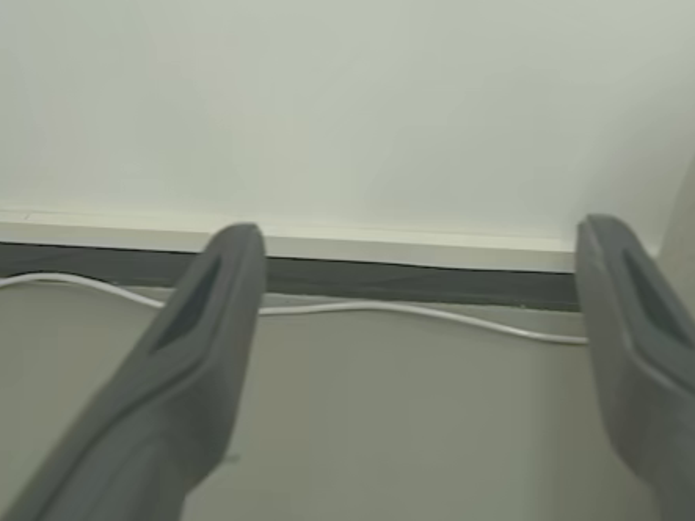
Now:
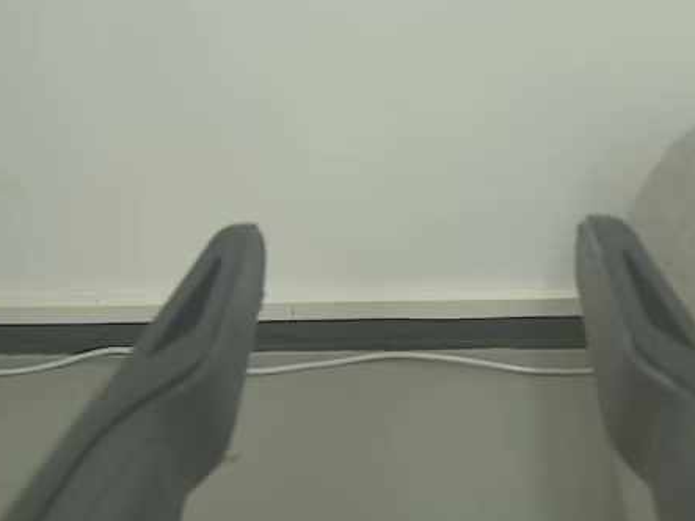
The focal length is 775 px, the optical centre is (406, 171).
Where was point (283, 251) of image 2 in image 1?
[247, 173]
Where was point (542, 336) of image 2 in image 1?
[556, 295]
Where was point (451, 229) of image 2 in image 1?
[455, 159]
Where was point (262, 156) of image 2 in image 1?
[222, 50]
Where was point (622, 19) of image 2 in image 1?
out of view
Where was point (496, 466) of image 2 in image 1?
[489, 454]
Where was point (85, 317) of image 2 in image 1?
[13, 236]
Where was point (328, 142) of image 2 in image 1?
[306, 37]
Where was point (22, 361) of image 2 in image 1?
out of view
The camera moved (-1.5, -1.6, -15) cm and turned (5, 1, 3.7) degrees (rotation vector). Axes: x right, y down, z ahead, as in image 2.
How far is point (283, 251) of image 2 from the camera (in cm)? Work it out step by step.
Same point in image 1: (247, 173)
Lens distortion: small
Without the rotation = (247, 173) rotated by (-5, -1, -3.7) degrees = (235, 252)
Parallax in x = 235 − 283 = -48 px
Pixels from centre = 235 − 406 = -171 px
Depth = (focal length × move right − pixels from centre × move ahead) / parallax = (775 × (-1.5) − (-171) × (-15)) / (-48) = (-1162.5 − 2565) / (-48) = -3727.5 / (-48) = 77.7 cm
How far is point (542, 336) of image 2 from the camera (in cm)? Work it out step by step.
Same point in image 1: (556, 295)
Lens distortion: small
Without the rotation = (556, 295) rotated by (-5, -1, -3.7) degrees = (554, 355)
Parallax in y = 355 − 336 = 19 px
Pixels from centre = 355 − 171 = 184 px
Depth = (focal length × move down − pixels from centre × move ahead) / parallax = (775 × (-1.6) − 184 × (-15)) / 19 = (-1240 − (-2760)) / 19 = 1520 / 19 = 80.0 cm
